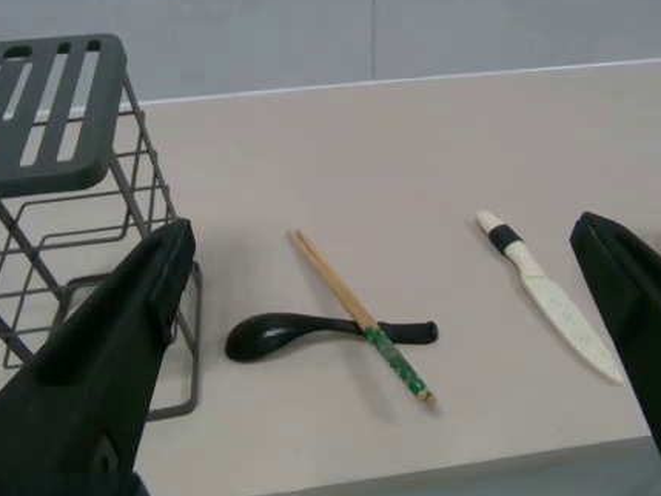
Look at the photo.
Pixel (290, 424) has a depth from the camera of 0.344 metres.
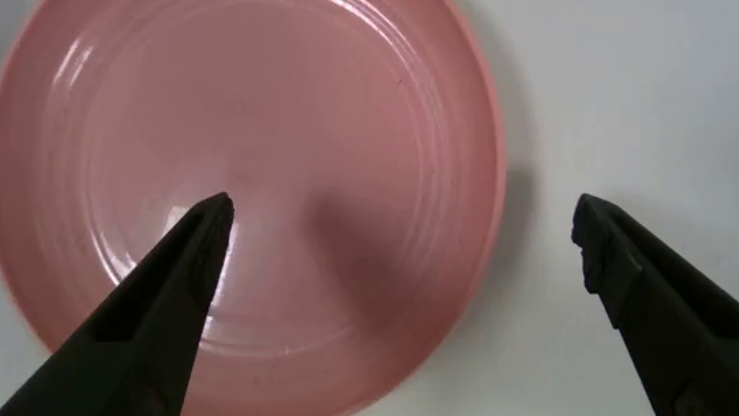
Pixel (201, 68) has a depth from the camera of 0.160 metres.
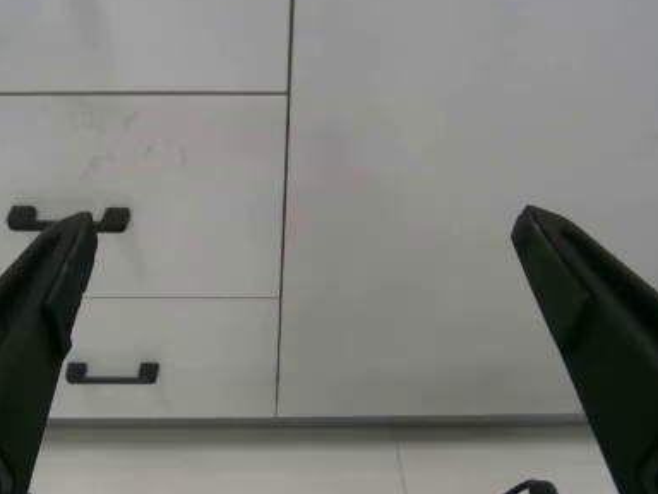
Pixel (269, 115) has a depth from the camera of 0.435 metres.
